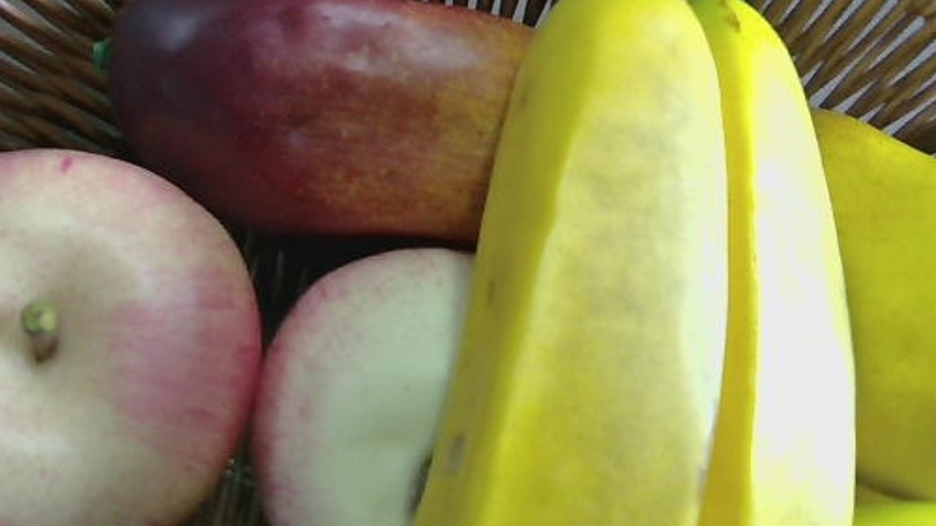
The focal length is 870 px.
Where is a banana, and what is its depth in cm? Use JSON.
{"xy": [555, 525], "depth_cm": 12.6}
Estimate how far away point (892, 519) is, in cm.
17.9
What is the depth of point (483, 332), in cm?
14.2
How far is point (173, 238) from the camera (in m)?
0.16
